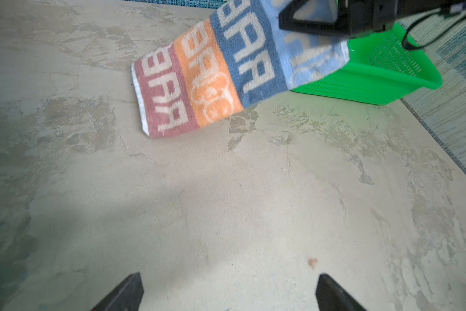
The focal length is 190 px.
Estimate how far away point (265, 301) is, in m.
0.209
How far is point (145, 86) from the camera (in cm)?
27.6
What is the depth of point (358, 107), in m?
0.445
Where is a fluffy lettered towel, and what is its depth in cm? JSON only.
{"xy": [235, 61], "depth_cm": 23.8}
